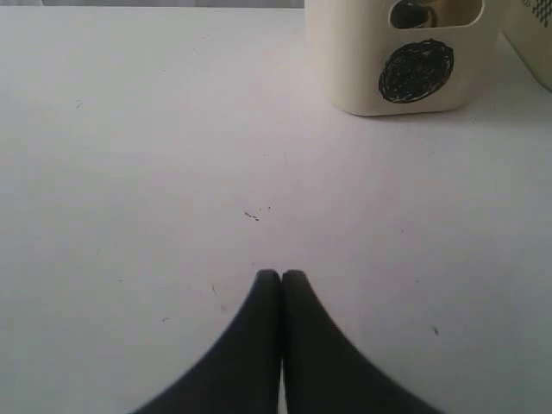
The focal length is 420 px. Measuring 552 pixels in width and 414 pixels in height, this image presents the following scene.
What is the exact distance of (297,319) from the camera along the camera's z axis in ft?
0.29

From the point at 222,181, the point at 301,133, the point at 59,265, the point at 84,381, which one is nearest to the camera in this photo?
the point at 84,381

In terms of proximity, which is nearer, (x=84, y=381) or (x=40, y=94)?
(x=84, y=381)

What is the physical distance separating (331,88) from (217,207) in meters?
0.17

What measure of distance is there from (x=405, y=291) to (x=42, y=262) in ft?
0.77

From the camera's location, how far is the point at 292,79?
0.47m

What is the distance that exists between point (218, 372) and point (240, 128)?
344 mm

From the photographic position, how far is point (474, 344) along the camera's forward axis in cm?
23.7

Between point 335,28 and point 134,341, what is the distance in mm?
275

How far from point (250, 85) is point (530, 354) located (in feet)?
1.14

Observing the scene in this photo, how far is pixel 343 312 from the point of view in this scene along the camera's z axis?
0.826 feet

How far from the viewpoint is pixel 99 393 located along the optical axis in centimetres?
21.7

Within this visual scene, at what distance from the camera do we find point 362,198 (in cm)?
32.7

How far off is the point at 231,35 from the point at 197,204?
0.31m

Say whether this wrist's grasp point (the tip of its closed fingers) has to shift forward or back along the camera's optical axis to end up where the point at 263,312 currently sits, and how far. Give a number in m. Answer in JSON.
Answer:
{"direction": "back", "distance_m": 0.029}

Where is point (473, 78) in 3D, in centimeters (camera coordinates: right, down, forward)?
(18.0, -9.8, 38.6)

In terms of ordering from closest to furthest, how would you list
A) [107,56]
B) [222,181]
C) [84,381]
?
1. [84,381]
2. [222,181]
3. [107,56]

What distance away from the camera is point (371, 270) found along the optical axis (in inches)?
10.84

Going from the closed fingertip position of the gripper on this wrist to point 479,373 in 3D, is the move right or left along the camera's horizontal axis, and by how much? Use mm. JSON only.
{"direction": "right", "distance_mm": 105}

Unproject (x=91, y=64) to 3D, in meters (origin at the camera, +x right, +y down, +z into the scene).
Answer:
(-0.215, -0.146, 0.505)

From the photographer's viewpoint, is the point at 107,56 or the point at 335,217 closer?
the point at 335,217

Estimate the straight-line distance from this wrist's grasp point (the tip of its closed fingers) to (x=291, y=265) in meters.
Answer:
0.16

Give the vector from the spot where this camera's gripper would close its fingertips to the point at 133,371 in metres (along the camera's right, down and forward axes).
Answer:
(-0.076, 0.065, 0.106)

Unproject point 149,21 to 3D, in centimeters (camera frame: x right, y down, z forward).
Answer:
(-17.4, -23.2, 59.8)

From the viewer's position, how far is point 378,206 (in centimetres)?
32.1

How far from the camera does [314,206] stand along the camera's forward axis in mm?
321
